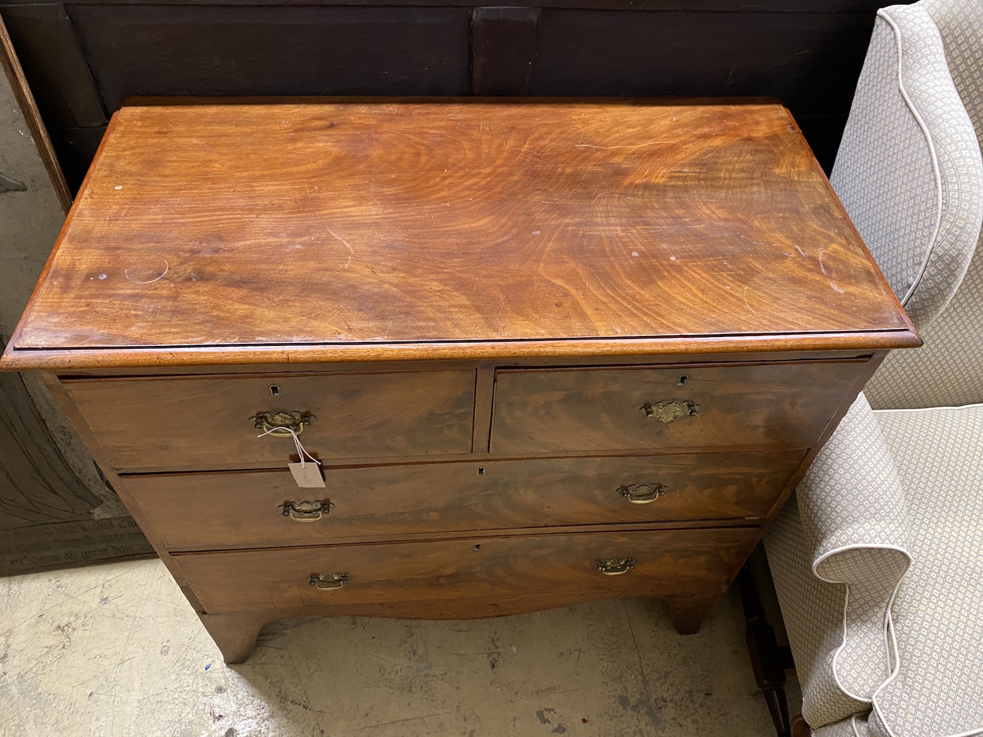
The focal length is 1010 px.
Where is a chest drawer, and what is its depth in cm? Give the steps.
Position in the image: (456, 495)
Opposite edges: (147, 515), (786, 481)
Apparent size = √((786 - 147)² + (515 - 481)²) = 640 px
Real size ≈ 89.0 cm
Depth = focal length · real size / apparent size = 1010 · 89.0 / 640 = 140.5 cm
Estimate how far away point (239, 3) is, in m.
1.37
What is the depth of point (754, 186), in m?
1.36
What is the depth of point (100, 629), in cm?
179.6
